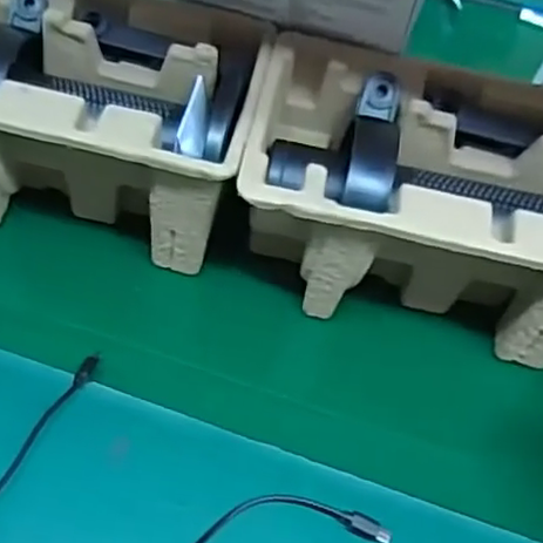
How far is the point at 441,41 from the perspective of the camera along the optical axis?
2.361 feet

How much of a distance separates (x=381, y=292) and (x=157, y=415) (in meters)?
0.178

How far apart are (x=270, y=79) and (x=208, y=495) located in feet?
0.796

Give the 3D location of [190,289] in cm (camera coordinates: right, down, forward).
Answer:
(-5.7, 1.2, 50.4)

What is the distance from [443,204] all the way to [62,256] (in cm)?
25.9

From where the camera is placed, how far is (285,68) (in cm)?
44.8

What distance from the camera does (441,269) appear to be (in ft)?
1.515

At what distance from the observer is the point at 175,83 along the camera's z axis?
0.465m

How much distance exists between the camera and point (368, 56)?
1.556ft

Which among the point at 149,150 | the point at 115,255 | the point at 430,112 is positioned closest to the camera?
the point at 149,150

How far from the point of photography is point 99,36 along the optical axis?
46.4 centimetres

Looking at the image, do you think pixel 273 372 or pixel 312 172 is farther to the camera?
pixel 273 372

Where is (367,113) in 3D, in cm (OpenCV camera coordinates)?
(5.7, -9.5, 45.9)

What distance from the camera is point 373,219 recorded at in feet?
1.255

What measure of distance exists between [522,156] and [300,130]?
0.135 meters

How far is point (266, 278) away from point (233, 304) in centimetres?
2.9

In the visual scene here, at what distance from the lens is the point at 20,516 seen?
14.19 inches

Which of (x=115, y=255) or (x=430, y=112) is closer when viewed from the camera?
(x=430, y=112)

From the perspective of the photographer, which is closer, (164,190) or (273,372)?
(164,190)

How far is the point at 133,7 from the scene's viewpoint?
478 mm

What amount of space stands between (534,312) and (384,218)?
0.381ft

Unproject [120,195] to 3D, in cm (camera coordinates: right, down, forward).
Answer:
(-9.9, -5.0, 47.4)

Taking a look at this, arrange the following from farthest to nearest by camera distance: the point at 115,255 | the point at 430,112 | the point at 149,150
the point at 115,255
the point at 430,112
the point at 149,150
